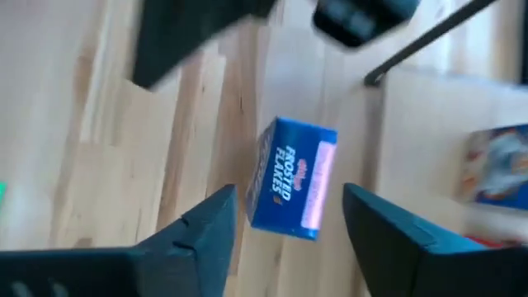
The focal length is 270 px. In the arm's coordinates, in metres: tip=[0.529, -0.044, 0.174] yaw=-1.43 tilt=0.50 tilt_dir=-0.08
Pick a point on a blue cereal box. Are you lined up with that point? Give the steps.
Blue cereal box: pixel (293, 179)
Where the gripper would land: (276, 190)
Error right in the image ~ 0.010 m
Error up in the image ~ 0.007 m
Image right, in the arm's axes = (cos(yaw), sin(yaw)) = (cos(-1.43), sin(-1.43)) = (0.140, -0.990)
Image up, in the arm's axes = (-sin(yaw), cos(yaw)) = (0.990, 0.140)
Move = error right * image right + error up * image up = 0.010 * (0.140, -0.990) + 0.007 * (0.990, 0.140) = (0.008, -0.009) m
New position = tip + move = (0.529, -0.044) + (0.008, -0.009) = (0.537, -0.053) m
Distance to move = sqrt(0.008**2 + (-0.009)**2) = 0.012 m
Lined up (within 0.02 m)? 0.012 < 0.02, so yes
